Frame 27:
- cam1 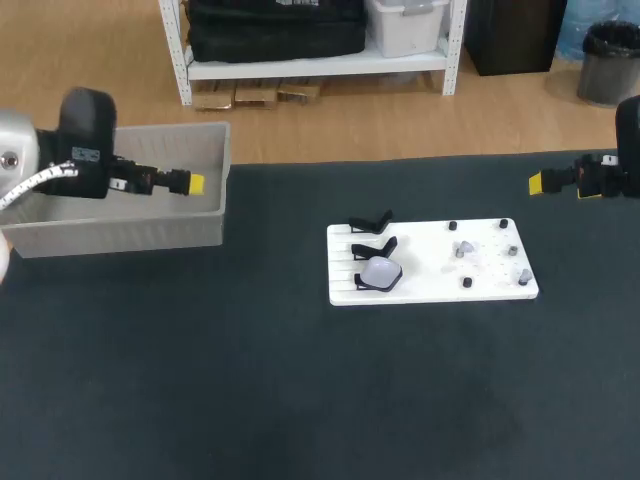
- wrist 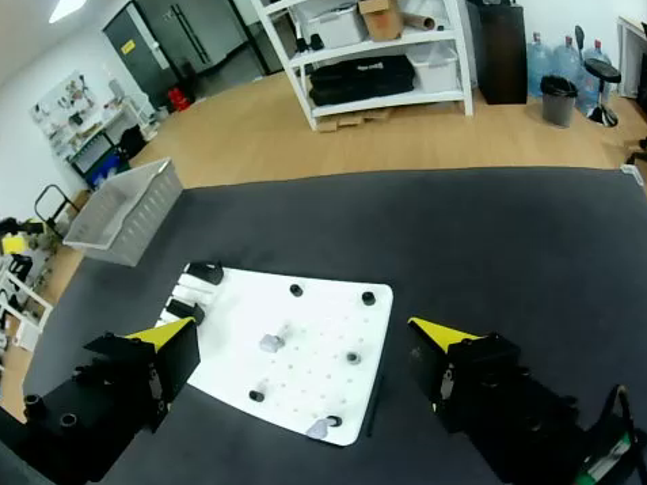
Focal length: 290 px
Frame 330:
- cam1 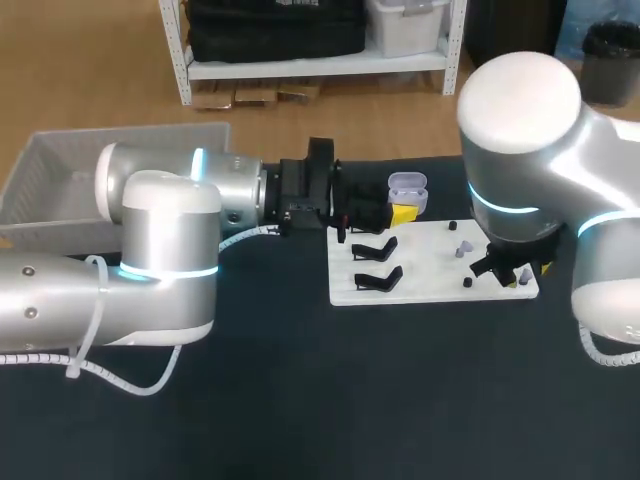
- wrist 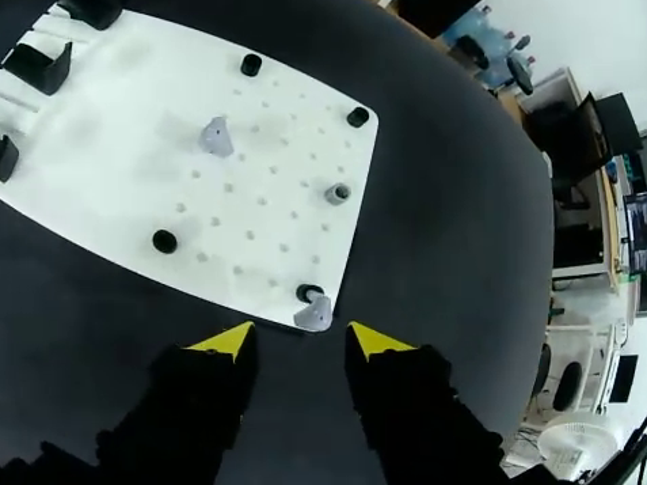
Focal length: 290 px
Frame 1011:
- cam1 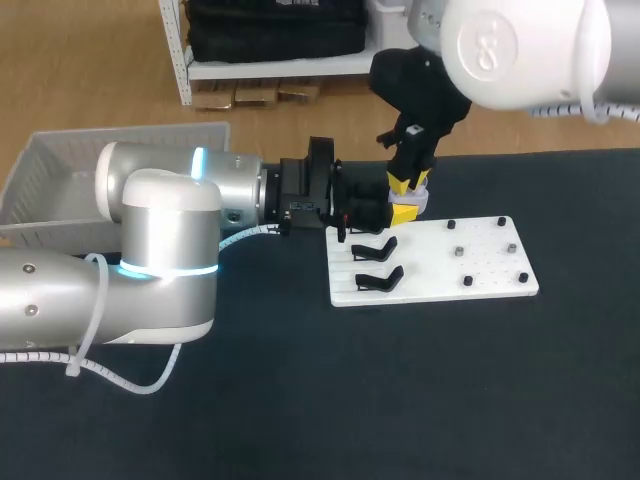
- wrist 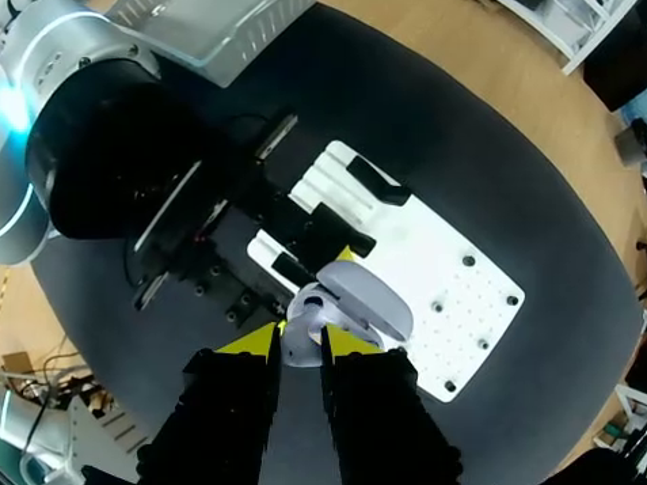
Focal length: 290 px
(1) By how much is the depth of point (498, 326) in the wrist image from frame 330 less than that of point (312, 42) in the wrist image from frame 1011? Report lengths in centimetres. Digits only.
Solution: 6.6
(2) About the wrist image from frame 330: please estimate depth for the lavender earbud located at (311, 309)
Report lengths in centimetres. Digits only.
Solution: 13.0
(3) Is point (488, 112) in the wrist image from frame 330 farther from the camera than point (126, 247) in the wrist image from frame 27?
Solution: nope
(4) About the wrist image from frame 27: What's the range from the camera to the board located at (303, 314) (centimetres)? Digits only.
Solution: 29.5
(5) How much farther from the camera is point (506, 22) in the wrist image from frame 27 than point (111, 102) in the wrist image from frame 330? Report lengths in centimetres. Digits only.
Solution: 93.3
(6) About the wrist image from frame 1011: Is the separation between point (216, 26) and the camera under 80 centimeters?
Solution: yep
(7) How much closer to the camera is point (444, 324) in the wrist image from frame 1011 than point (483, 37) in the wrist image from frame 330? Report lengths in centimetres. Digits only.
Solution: 112.9
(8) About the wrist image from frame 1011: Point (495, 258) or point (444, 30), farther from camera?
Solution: point (444, 30)
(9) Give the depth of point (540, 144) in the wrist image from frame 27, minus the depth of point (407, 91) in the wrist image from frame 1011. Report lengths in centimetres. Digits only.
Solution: 93.8
